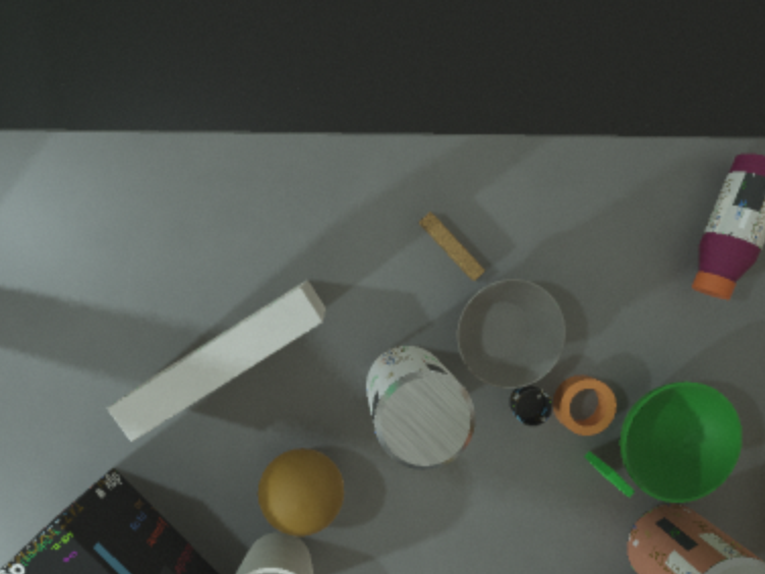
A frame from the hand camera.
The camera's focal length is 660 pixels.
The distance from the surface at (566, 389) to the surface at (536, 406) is 2.9 centimeters.
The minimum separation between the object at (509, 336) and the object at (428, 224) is 1.3 centimeters.
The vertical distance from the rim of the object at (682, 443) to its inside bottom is 3.9 centimeters.
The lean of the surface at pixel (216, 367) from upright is 90°.
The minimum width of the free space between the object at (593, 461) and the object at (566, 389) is 2.0 centimeters.
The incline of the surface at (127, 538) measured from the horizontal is 90°.
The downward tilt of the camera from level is 85°.
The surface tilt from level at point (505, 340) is 0°.
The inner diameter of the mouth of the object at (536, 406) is 2.9 centimeters.
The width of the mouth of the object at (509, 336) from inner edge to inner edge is 8.3 centimeters.
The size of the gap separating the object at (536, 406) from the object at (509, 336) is 0.9 centimeters.
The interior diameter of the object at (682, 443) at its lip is 9.4 centimeters.
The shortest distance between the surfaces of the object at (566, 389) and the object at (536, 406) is 0.8 centimeters.
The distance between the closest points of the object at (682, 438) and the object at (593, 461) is 0.5 centimeters.
